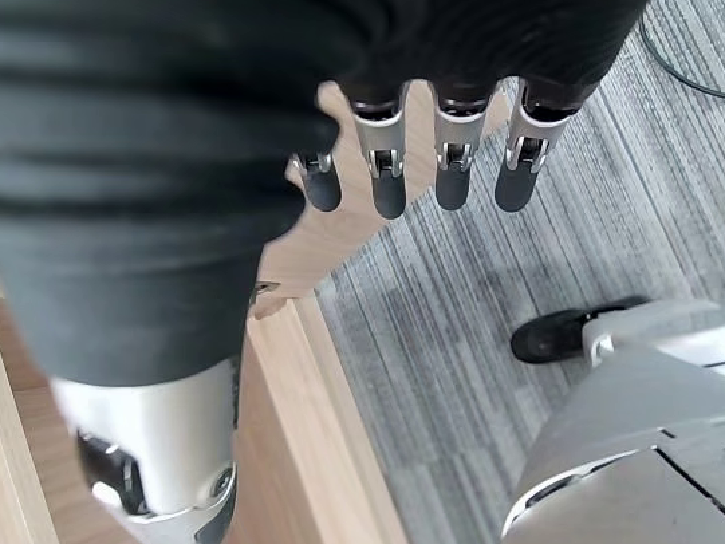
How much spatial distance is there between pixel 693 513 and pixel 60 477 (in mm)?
490

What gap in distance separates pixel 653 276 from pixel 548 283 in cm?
12.2

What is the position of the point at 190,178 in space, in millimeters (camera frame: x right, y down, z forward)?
(-18, -10, 46)

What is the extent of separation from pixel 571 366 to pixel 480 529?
29.1cm

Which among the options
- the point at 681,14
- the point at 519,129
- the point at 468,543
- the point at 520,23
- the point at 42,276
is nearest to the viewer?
the point at 42,276

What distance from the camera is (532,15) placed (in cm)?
6.8

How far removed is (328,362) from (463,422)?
0.238 metres

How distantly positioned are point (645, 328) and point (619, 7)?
1.073 feet

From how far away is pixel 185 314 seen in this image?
2.02 inches

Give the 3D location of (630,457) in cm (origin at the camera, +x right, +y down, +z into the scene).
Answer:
(8.7, 6.0, 13.2)

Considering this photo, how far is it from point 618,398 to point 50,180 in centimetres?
22.3

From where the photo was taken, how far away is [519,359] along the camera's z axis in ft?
1.951

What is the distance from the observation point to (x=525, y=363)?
593mm

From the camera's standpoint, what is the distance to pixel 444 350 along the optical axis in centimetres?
65.0

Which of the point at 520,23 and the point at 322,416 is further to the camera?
the point at 322,416

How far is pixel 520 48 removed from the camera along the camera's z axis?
0.257 feet

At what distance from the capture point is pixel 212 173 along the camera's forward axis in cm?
4.8

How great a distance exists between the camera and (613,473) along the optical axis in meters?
0.127

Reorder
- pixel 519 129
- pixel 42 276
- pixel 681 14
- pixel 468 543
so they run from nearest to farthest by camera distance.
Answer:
1. pixel 42 276
2. pixel 519 129
3. pixel 681 14
4. pixel 468 543

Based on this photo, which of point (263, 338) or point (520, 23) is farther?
point (263, 338)

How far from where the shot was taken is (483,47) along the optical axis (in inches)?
3.04

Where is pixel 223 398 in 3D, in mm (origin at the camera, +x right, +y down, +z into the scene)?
(-21, 19, 62)

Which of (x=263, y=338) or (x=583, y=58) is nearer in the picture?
(x=583, y=58)
